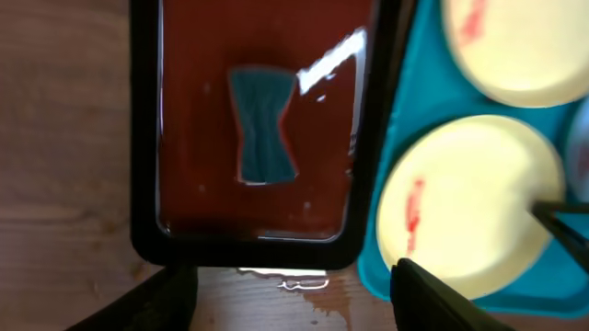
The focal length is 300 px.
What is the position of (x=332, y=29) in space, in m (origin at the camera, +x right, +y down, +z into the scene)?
(0.030, -0.112, 0.244)

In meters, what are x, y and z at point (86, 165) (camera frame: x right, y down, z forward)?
(-0.175, -0.001, 0.248)

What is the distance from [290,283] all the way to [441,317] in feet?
0.81

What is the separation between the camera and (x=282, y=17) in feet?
0.78

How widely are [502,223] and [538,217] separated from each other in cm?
3.4

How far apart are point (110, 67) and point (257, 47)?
117 millimetres

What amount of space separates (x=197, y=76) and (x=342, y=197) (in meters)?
0.16

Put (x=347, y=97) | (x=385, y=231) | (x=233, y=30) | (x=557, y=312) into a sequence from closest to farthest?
(x=233, y=30) → (x=347, y=97) → (x=385, y=231) → (x=557, y=312)

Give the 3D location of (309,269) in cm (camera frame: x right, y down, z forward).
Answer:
(1.2, 9.3, 26.8)

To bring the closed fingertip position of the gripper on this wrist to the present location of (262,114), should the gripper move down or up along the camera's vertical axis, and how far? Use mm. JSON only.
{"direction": "up", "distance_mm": 74}

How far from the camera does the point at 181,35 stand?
0.760 ft

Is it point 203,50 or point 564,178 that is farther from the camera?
point 564,178

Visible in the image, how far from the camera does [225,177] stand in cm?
26.1

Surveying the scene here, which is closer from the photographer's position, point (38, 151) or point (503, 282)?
point (38, 151)

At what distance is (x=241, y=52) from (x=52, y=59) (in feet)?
0.47

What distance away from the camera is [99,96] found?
0.24 metres

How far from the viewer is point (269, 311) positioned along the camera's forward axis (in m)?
0.30

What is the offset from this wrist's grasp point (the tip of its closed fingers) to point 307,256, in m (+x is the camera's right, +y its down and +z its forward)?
(0.012, 0.048, 0.177)

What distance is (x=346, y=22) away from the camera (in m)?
0.24

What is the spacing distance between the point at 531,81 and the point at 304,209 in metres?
0.24

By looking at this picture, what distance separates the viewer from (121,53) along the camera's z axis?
233 mm

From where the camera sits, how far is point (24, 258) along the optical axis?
0.26m

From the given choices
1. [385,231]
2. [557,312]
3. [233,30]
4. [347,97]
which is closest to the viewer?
[233,30]

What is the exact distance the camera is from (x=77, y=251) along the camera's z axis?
26.3 centimetres

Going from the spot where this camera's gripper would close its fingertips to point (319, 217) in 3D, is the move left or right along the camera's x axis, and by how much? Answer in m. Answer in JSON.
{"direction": "right", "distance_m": 0.023}

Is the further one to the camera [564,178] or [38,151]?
[564,178]

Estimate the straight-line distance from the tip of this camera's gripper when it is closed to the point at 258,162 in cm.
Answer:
15.5
